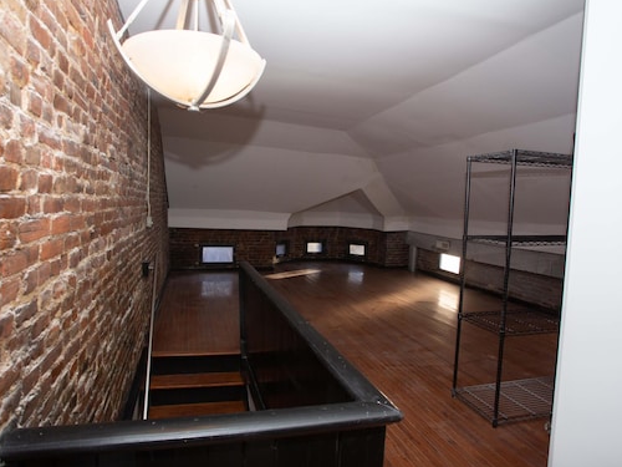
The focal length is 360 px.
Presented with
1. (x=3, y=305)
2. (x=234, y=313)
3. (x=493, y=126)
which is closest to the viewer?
(x=3, y=305)

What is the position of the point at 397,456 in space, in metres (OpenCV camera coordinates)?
(0.53, 1.39, 2.29)

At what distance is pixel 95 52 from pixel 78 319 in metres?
1.19

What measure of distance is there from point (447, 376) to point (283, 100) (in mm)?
3241

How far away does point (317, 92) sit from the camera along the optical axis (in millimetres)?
3768

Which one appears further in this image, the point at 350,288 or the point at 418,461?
the point at 350,288

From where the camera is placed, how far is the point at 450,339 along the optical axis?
14.1 ft

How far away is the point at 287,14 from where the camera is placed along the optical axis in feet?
7.38

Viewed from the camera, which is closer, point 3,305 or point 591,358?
point 3,305

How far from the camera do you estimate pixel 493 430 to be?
2.60 metres

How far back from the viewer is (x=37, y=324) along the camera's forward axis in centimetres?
109

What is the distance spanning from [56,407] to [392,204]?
719 centimetres

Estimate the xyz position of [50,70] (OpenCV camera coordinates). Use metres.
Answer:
(-0.85, -0.53, 1.14)

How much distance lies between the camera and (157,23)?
8.06 ft

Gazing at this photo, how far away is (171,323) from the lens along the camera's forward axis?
4282mm

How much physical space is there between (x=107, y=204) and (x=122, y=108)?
2.28 ft

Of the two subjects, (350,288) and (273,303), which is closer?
(273,303)

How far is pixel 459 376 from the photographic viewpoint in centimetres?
337

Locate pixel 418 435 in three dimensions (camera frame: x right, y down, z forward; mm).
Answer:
(722, 1367, 2505)

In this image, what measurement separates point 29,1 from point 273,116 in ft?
12.4

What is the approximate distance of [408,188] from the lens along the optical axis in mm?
6566

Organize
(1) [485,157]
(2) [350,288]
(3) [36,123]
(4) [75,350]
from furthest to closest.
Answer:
(2) [350,288], (1) [485,157], (4) [75,350], (3) [36,123]

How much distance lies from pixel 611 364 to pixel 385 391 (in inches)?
71.0
